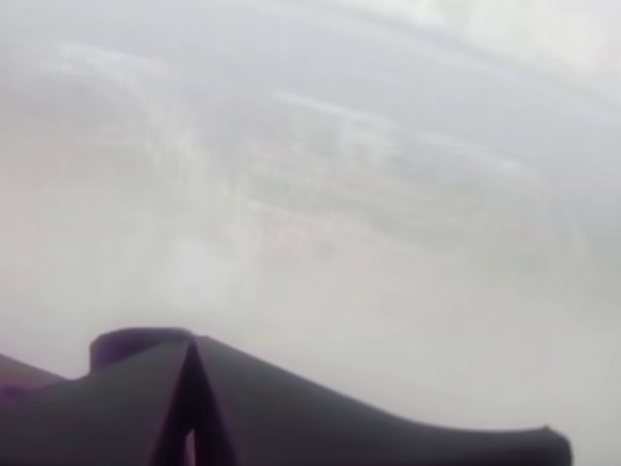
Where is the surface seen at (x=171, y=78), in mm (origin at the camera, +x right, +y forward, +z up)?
(-106, 401, 121)

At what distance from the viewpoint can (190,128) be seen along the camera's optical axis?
415 mm

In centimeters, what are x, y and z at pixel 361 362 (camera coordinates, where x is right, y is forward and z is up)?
(4.0, 40.5, -9.8)

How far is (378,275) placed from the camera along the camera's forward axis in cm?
45.1

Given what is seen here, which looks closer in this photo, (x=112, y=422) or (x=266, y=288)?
(x=112, y=422)

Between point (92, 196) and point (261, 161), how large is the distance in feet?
0.485

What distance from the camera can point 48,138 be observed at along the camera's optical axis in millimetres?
418

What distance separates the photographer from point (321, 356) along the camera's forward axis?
0.400 meters

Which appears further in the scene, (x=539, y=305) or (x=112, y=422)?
(x=539, y=305)

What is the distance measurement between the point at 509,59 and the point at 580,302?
0.220 m

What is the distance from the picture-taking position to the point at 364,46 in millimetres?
390

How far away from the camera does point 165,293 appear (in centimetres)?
40.6

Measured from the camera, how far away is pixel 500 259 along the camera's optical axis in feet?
1.438

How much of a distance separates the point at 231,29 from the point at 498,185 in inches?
9.48

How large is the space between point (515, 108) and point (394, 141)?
102mm

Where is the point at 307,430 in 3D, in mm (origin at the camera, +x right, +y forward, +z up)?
(0, 52, -20)

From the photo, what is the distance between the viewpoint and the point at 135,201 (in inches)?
17.12

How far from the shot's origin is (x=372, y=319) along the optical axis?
437 mm

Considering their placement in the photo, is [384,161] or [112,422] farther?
[384,161]

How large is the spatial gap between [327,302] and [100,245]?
0.633ft

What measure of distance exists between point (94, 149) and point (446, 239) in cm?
30.0
